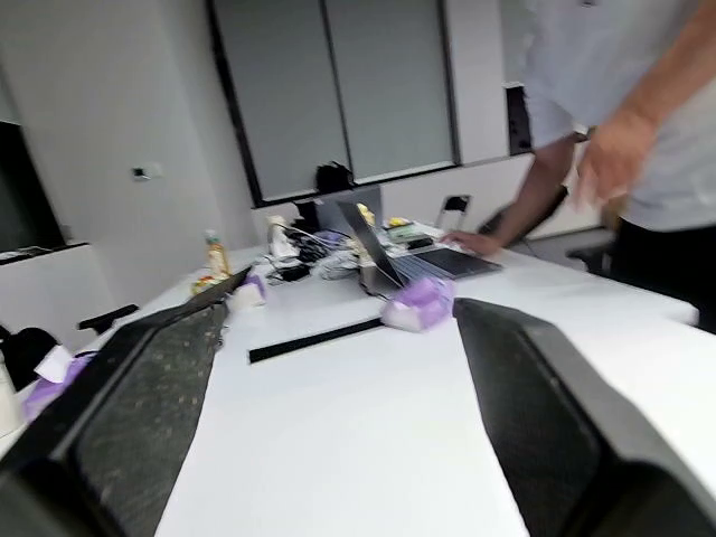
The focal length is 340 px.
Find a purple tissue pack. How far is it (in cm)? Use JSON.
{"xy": [421, 307], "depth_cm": 58.3}
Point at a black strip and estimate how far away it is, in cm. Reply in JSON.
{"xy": [272, 351], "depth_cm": 61.9}
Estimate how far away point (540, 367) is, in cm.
6.3
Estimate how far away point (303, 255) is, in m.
1.290
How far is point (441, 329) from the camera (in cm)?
57.9
